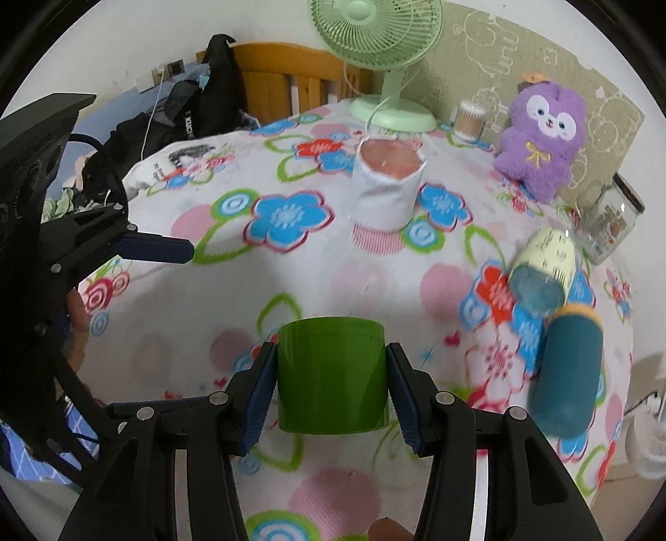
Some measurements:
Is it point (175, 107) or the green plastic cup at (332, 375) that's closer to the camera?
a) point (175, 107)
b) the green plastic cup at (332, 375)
b
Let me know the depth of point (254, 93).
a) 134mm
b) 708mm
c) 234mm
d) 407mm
b
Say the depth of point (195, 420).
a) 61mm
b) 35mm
a
